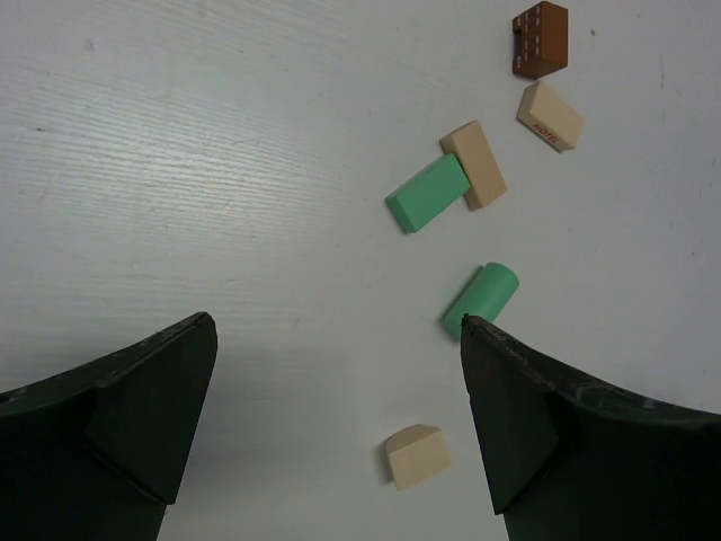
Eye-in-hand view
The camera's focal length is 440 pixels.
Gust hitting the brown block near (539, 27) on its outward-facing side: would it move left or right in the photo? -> left
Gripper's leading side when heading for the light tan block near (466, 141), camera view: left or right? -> right
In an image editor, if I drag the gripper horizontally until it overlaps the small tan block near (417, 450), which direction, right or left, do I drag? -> right
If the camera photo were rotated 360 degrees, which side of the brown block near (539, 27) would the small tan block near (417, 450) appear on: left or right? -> left
